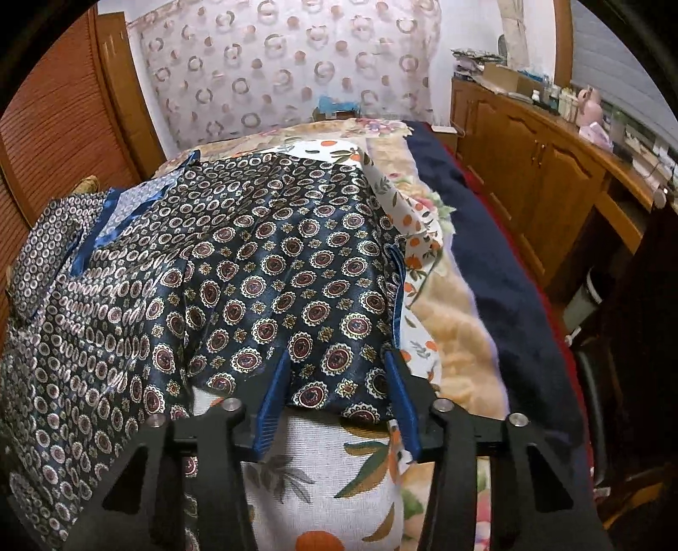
Pick the farther one: the dark navy cover located at (500, 263) or the white orange-print sheet located at (321, 466).
That would be the dark navy cover.
Give me the range from the camera to the floral blanket located at (461, 339).
About 38.3 cm.
Tell me how far into the scene the surface at (384, 390) sits, measured from the camera.
10.3 cm.
Checking: how far is the surface at (415, 416) from my camera right now?
The depth is 7.0 cm.
Report the depth value at the surface at (134, 230).
Depth: 22.5 cm.
How much distance separates the camera from the surface at (286, 112)?
Looks like 161.0 cm.
Can you tell how far the surface at (450, 350) is from the camera?
The camera is 37.5 cm from the surface at (450, 350).
